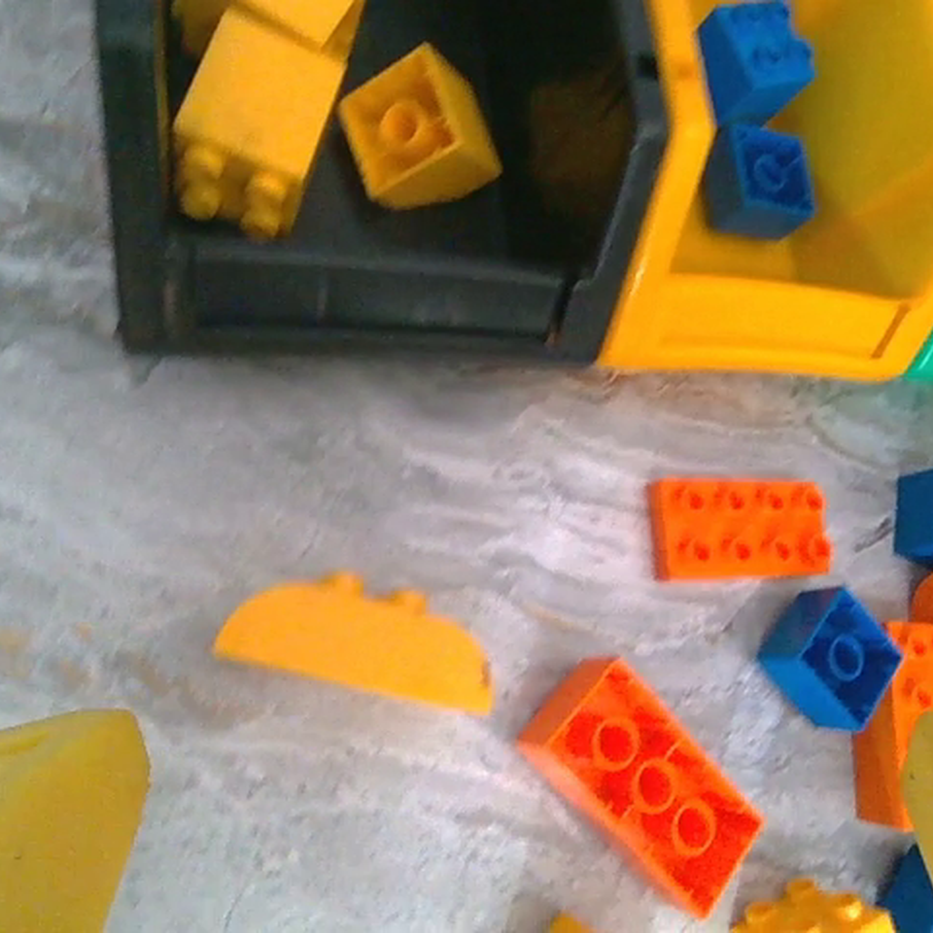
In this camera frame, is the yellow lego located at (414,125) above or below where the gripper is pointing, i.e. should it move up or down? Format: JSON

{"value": "up"}

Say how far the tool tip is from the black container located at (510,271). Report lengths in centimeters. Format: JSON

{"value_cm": 13.1}

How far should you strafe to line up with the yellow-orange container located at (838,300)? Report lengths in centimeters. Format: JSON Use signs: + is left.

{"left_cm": -9.8}

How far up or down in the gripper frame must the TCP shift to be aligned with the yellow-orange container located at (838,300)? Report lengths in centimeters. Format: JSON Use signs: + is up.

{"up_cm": 1.7}

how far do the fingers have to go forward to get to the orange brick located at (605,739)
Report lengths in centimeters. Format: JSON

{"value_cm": 8.4}

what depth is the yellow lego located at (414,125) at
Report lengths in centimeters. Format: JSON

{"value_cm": 22.0}

